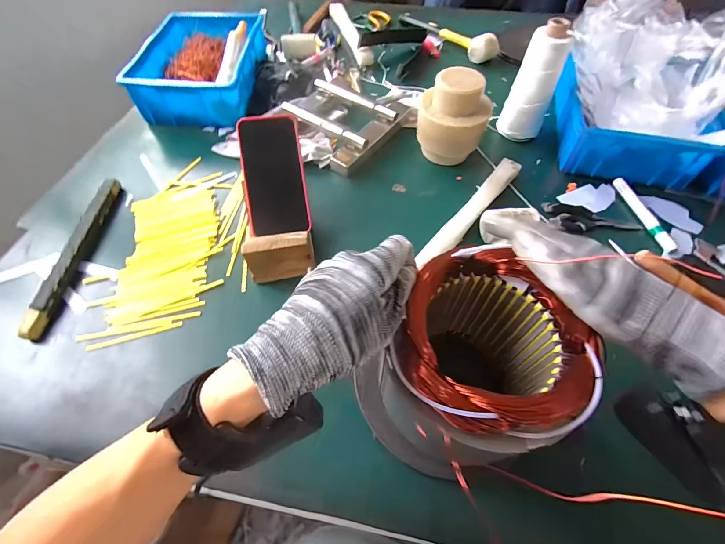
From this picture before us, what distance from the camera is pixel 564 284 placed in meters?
0.221

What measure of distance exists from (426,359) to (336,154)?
0.434 meters

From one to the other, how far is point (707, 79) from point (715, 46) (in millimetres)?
54

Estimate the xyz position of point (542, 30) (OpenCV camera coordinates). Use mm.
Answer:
(270, -363, 519)

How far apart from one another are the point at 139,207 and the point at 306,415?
1.543ft

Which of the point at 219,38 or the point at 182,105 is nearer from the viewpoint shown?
the point at 182,105

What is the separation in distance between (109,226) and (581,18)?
826 mm

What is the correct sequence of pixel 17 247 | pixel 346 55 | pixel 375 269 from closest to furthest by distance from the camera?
pixel 375 269
pixel 17 247
pixel 346 55

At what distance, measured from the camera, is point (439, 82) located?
20.58 inches

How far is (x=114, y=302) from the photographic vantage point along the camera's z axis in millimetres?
435

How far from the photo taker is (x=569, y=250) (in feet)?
0.776

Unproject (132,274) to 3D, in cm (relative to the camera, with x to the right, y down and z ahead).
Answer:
(-31.0, 0.3, 46.5)

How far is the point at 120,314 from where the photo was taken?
428 mm

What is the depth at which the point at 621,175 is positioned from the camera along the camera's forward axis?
1.779 feet

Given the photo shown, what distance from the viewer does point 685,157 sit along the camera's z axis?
0.497m

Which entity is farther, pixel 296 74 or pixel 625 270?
pixel 296 74

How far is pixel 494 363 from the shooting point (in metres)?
0.399

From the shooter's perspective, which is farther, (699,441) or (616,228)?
(616,228)

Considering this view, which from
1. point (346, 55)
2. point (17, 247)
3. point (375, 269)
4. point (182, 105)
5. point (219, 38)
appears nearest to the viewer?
point (375, 269)

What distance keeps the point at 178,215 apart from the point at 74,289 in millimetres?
163

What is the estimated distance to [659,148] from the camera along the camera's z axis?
0.498 meters

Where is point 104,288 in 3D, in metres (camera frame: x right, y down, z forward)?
(-0.346, 0.022, 0.463)

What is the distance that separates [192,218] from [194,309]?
0.524 feet
